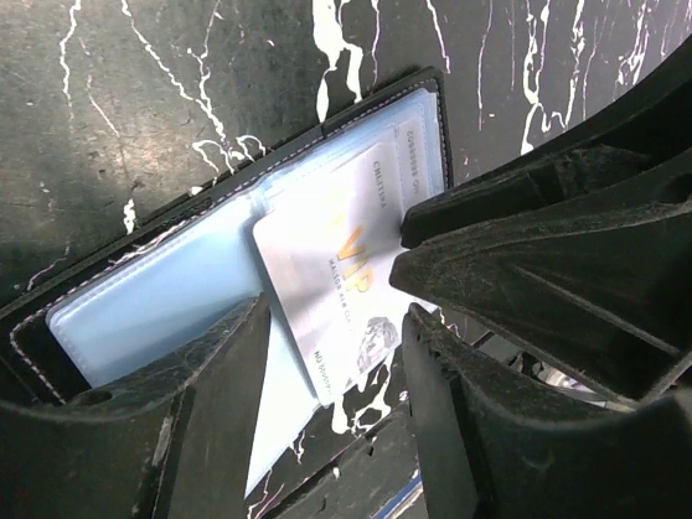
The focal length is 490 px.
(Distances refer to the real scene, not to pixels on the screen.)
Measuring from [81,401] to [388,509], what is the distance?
25.0 centimetres

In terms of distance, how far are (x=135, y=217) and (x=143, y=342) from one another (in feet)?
0.11

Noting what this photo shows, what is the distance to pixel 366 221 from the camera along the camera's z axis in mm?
165

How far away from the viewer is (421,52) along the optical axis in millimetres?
173

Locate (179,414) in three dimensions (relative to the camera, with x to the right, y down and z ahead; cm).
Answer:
(-2.5, 2.3, 7.2)

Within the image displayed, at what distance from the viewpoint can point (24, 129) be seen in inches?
3.72

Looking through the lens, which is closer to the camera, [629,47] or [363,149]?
[363,149]

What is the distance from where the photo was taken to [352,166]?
0.502ft

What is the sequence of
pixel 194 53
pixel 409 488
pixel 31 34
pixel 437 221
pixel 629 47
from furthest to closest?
pixel 629 47 → pixel 409 488 → pixel 437 221 → pixel 194 53 → pixel 31 34

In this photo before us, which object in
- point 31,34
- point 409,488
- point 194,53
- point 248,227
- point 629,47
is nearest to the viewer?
point 31,34

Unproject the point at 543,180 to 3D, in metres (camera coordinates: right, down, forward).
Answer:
(0.061, -0.024, 0.150)

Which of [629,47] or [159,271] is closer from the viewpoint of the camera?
[159,271]

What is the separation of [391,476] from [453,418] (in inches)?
8.38

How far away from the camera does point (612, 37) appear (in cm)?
29.5

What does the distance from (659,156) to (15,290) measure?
0.17m

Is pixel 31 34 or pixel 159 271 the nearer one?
pixel 31 34

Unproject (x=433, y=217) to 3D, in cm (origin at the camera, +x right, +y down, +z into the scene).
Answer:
(3.0, -1.4, 16.7)

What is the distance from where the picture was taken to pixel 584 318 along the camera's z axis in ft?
0.46

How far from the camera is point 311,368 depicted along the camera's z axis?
172 millimetres

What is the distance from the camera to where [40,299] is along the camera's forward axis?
4.20 inches

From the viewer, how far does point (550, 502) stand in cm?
5.4

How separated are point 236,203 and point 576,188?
10.1 cm

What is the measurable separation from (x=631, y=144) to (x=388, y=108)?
0.07 metres
